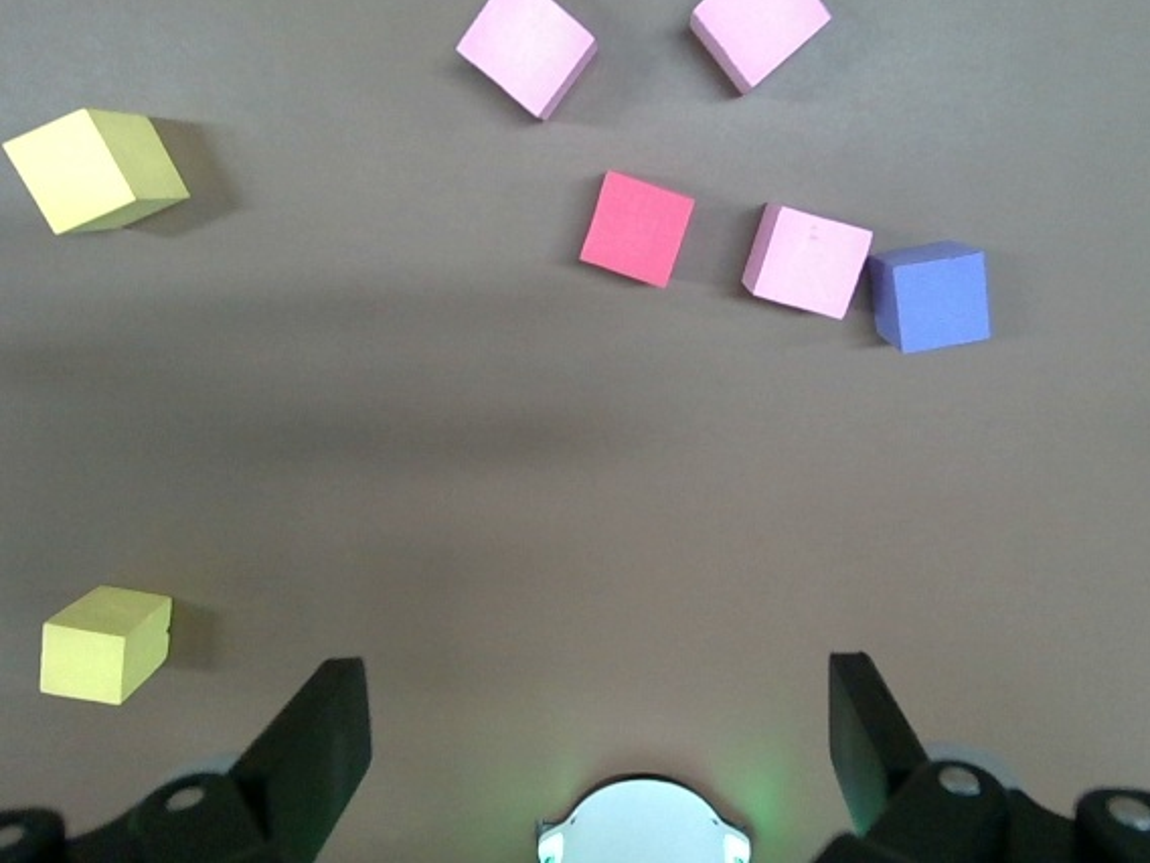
Compared with the yellow block at column 102, row 649, does the pink block at column 640, row 219 have more room between it and the photo's top edge?

No

A lid slides in horizontally and hides the pink matte foam cube at column 523, row 41 only after hiding the yellow block at column 102, row 649. From which side of the image does it enter: right or left?

Left

If the robot exchanged the positions of the pink block at column 640, row 219 and the yellow block at column 102, row 649, would the yellow block at column 102, row 649 appear on the right or left of the pink block at column 640, row 219?

Right

